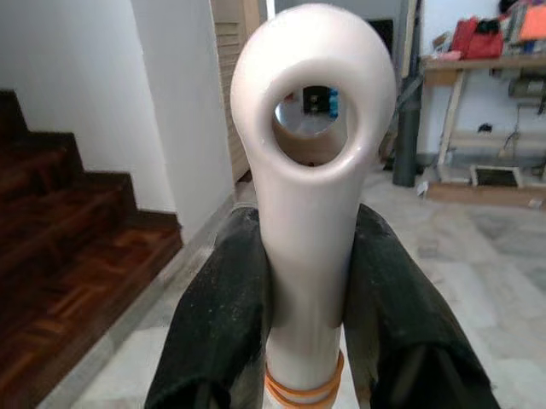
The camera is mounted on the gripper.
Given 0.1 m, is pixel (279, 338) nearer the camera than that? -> Yes
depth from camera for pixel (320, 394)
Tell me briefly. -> Around 0.100 m.
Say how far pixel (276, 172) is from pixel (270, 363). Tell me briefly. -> Estimated: 0.055 m.
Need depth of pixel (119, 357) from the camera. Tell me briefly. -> It's 1.048 m away.
